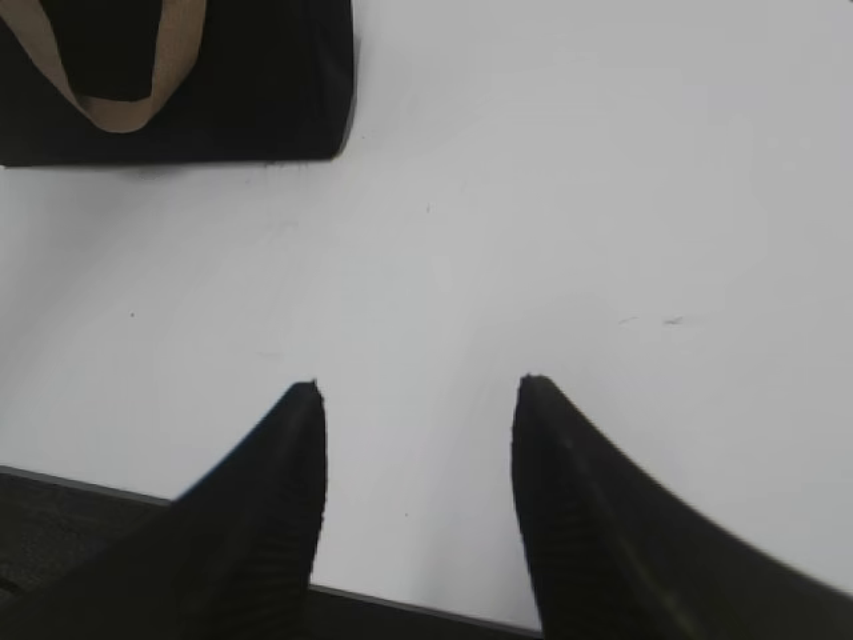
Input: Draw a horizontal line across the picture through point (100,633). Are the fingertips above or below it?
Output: above
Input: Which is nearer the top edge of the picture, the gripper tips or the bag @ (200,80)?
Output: the bag @ (200,80)
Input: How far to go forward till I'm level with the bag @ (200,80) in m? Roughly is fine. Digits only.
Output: 0.33
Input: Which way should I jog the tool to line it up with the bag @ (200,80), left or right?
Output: left
